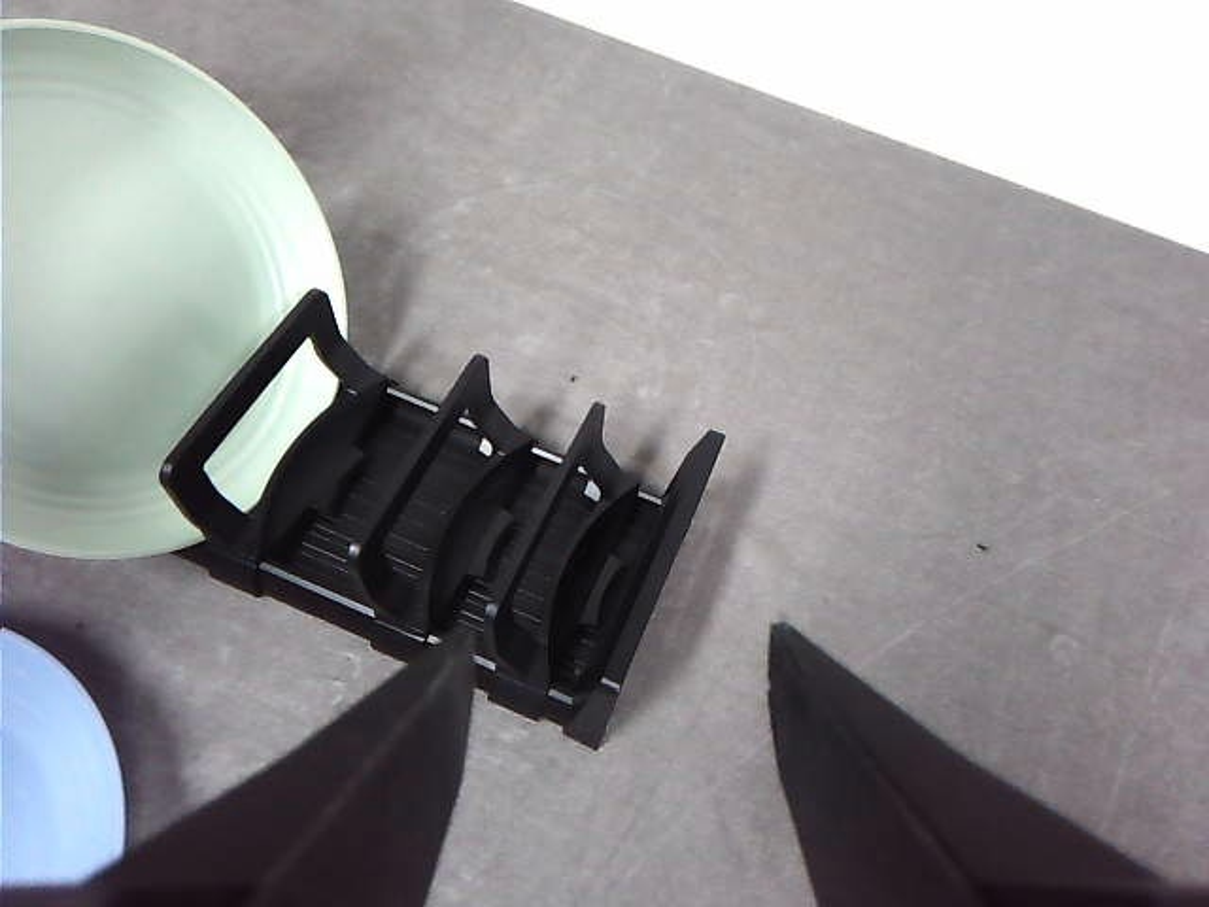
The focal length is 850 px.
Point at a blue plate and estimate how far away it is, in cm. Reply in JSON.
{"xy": [48, 775], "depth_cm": 31.2}
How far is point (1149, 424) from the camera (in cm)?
48.0
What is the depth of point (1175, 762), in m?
0.38
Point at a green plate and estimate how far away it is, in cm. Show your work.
Location: (135, 284)
Edge pixels: (173, 55), (173, 550)
Apparent size = 550 - 55 = 495 px
True size ≈ 19.3 cm
Depth = focal length · true size / apparent size = 850 · 19.3 / 495 = 33.1 cm
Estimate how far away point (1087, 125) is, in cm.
53.5
